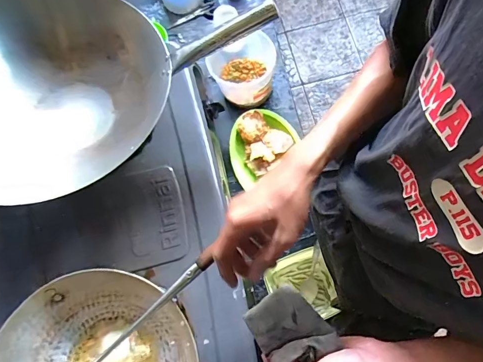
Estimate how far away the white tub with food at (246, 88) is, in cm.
82.7
